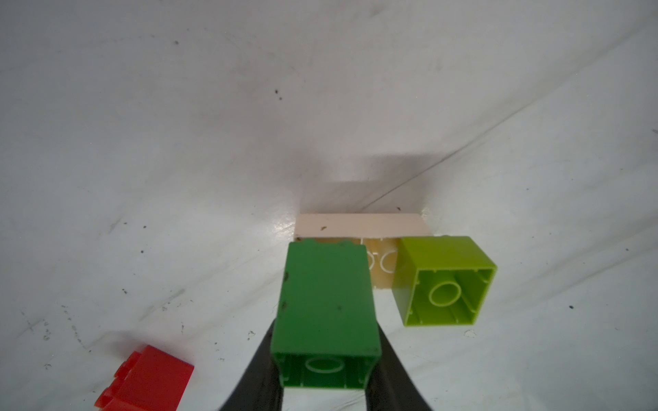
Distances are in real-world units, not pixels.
direct distance the spot at 240,46–the spot at 97,233: 120 mm
the spot at 448,21 camera depth: 88 mm
distance from camera to the spot at 409,32: 89 mm
